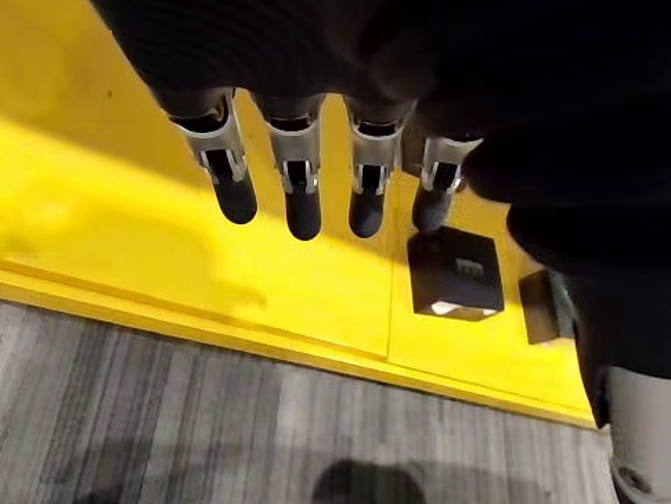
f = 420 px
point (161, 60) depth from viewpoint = 8.4 centimeters
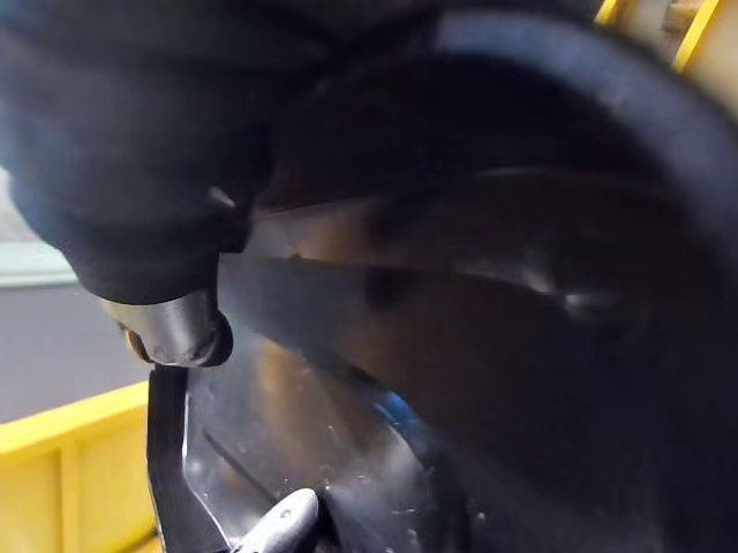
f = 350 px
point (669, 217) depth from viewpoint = 8.3 centimeters
